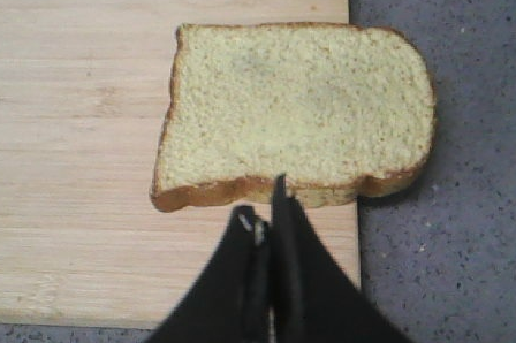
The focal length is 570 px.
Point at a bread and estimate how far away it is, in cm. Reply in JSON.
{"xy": [326, 105], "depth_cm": 29.4}
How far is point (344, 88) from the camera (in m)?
0.30
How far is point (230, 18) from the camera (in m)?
0.37
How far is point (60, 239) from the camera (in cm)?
28.1
